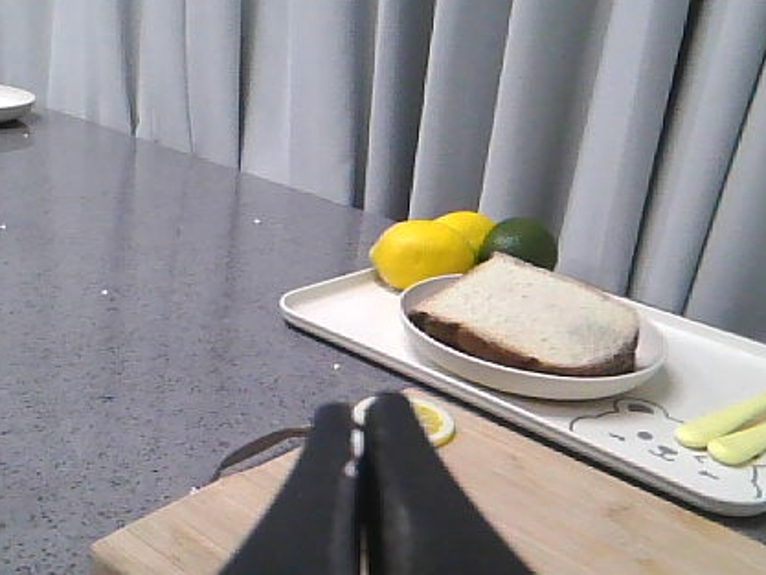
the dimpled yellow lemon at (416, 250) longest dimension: 0.080 metres
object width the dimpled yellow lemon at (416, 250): 0.054 metres
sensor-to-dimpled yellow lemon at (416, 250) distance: 0.755 metres
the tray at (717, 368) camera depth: 0.687 metres
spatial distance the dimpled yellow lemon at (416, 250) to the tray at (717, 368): 0.248 metres
